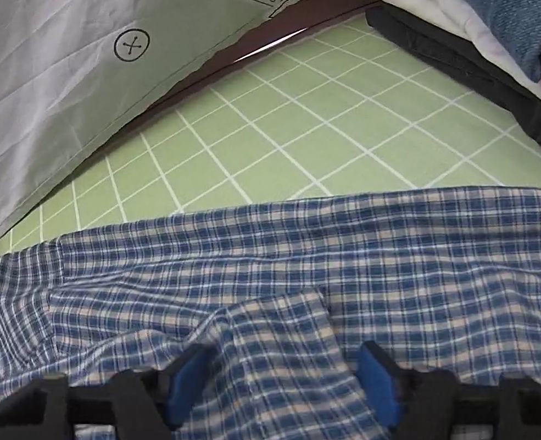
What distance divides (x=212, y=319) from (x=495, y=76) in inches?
8.56

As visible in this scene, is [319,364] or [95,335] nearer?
[319,364]

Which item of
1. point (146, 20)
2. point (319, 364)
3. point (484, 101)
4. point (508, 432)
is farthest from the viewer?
point (146, 20)

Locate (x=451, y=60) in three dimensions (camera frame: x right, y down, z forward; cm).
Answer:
(12.7, -11.6, 25.7)

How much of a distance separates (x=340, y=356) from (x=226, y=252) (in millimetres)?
87

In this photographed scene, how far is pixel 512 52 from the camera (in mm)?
150

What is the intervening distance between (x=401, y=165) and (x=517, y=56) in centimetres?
9.4

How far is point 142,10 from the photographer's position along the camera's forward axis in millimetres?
271

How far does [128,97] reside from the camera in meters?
0.31

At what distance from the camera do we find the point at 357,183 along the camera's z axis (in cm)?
22.4

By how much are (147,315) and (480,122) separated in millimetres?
224

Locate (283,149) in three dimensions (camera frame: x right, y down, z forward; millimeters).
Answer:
(8, -46, 265)

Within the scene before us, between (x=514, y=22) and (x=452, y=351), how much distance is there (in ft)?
0.47

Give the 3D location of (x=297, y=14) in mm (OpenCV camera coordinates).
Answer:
(24, -201, 362)

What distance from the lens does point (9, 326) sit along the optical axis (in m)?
0.21

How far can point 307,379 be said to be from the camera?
0.14m

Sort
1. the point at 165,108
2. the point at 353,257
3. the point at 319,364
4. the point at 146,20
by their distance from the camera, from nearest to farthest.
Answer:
the point at 319,364 < the point at 353,257 < the point at 146,20 < the point at 165,108

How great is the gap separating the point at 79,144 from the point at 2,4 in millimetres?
144

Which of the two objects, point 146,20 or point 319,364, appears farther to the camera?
point 146,20

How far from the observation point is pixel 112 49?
0.28m

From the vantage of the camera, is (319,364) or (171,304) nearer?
(319,364)

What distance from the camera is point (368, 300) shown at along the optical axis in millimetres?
169

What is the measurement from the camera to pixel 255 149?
274 millimetres
